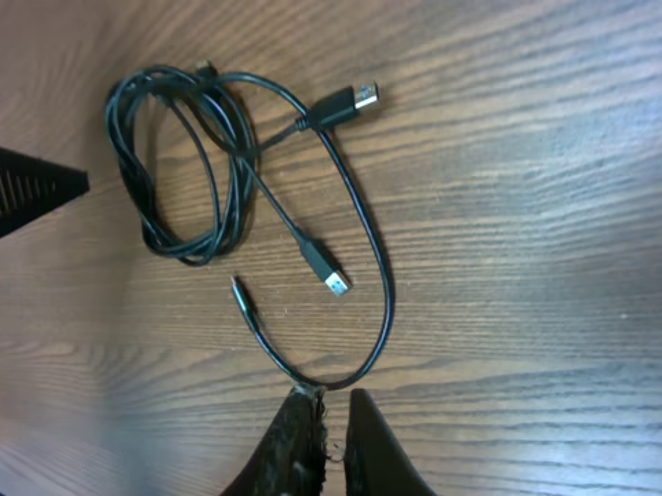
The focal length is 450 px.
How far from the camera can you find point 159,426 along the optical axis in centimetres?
42.8

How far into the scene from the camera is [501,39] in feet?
0.657

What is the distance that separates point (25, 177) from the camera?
0.285 meters

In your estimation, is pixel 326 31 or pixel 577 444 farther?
pixel 326 31

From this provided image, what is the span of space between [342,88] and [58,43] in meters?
0.333

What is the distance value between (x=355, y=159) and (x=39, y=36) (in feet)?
1.279

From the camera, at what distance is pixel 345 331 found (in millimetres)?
279

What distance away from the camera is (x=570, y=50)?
0.607ft

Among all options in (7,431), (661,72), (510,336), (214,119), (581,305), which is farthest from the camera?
(7,431)

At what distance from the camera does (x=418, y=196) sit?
23.6cm

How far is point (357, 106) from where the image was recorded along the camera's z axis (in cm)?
22.9

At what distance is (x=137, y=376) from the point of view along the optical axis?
43.6 centimetres

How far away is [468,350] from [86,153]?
0.386 metres

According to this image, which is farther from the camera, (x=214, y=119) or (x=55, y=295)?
(x=55, y=295)

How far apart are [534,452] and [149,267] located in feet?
1.059

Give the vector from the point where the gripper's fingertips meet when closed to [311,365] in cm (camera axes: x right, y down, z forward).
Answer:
(-1.5, 4.4, 20.5)

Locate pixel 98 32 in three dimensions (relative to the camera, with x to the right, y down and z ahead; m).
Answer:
(-0.198, -0.184, 0.382)

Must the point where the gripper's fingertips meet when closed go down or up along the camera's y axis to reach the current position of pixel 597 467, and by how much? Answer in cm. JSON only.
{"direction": "down", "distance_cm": 6.8}

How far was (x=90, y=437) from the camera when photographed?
522 millimetres

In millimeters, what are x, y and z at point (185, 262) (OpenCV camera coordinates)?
(-111, 11, 344)

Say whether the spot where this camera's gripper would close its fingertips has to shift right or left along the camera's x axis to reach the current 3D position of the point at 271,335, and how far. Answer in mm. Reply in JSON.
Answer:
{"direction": "left", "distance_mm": 44}

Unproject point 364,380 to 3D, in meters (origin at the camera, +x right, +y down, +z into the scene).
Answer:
(0.021, 0.082, 0.277)

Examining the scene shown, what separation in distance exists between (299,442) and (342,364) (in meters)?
0.220

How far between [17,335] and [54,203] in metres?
0.410

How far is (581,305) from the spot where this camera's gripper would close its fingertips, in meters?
0.152

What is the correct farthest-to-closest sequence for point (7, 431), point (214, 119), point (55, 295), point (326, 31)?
point (7, 431), point (55, 295), point (214, 119), point (326, 31)
